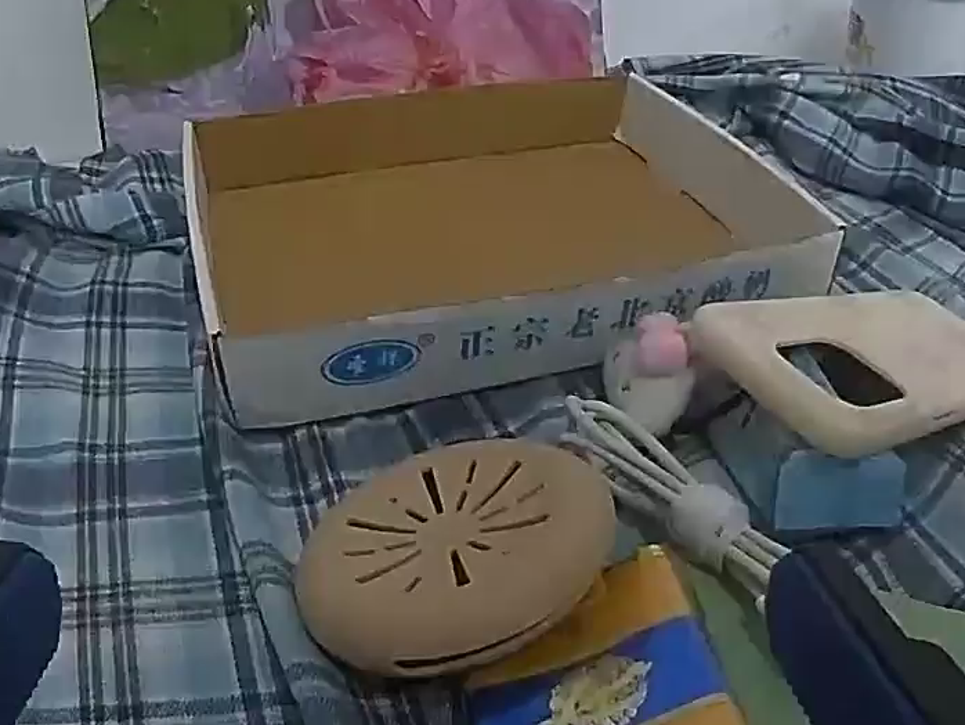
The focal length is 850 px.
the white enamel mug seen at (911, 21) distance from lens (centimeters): 48
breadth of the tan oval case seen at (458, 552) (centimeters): 8
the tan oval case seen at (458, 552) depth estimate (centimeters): 19
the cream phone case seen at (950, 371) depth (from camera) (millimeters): 241
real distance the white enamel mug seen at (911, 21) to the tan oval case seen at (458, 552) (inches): 20
